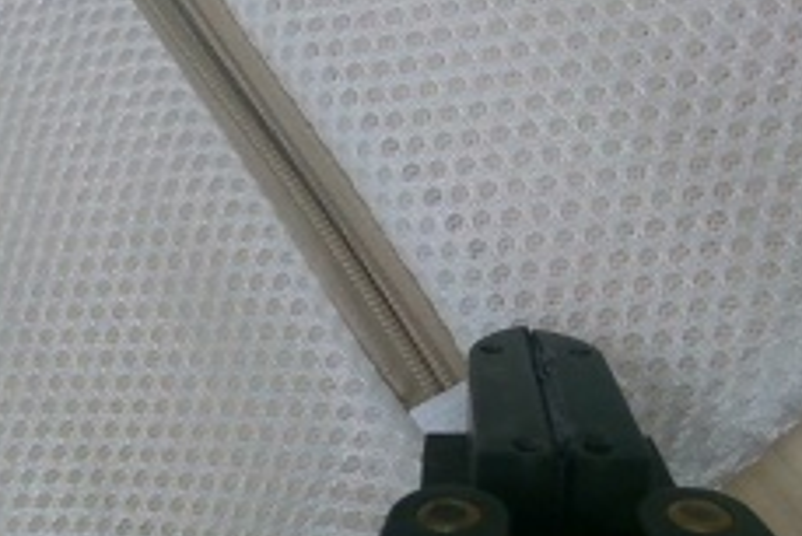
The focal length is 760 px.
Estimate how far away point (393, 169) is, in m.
0.121
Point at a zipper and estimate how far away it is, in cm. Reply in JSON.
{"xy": [281, 155], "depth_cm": 12.6}
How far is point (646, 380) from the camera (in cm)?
10.8
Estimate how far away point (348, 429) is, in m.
0.119
